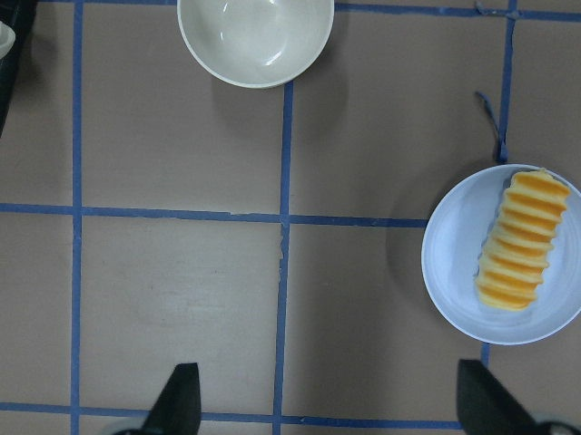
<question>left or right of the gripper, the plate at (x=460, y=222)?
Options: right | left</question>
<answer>right</answer>
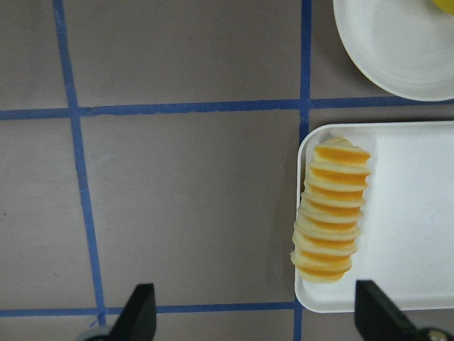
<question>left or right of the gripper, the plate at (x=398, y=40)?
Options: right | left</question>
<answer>right</answer>
